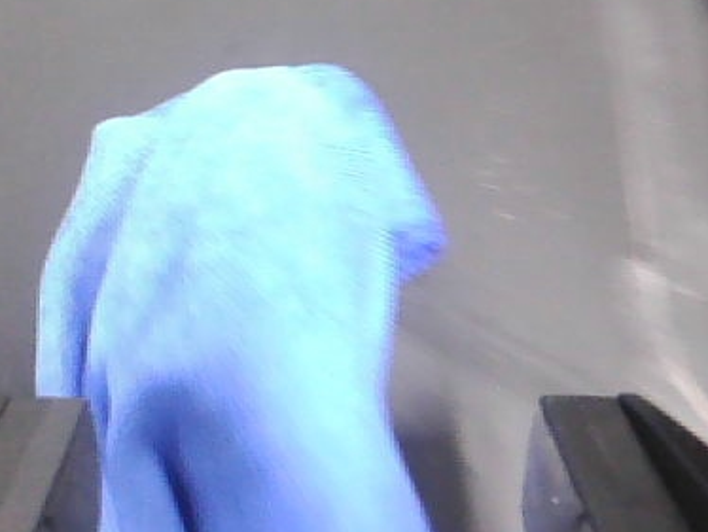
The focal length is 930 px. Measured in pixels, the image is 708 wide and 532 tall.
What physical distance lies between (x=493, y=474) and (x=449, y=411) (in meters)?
0.01

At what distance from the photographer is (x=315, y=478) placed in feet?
0.44

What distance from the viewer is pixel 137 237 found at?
0.16 meters

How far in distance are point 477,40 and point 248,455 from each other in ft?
0.42

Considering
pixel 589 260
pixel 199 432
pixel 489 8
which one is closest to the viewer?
pixel 199 432

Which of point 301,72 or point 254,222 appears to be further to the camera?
point 301,72

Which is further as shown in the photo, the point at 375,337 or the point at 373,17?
the point at 373,17

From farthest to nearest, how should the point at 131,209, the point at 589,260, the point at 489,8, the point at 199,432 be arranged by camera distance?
the point at 489,8 > the point at 589,260 > the point at 131,209 > the point at 199,432

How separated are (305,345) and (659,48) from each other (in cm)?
13.5

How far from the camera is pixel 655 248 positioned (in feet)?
0.69

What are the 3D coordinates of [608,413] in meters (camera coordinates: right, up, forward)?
(0.028, -0.016, 0.108)

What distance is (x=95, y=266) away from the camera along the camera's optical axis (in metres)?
0.17

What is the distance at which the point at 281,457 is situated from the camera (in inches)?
5.30

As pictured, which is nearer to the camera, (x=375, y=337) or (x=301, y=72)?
(x=375, y=337)

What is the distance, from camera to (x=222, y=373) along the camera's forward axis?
0.14 meters

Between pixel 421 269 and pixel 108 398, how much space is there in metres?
0.08

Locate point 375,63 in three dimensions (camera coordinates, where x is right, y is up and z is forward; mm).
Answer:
(5, 47, 218)

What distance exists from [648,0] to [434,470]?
128 millimetres

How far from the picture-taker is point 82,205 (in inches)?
6.93

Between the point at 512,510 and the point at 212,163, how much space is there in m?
0.09

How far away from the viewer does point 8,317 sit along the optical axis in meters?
0.19

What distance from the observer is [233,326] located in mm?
144

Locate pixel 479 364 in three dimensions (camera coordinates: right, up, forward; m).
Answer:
(0.026, -0.020, 0.196)
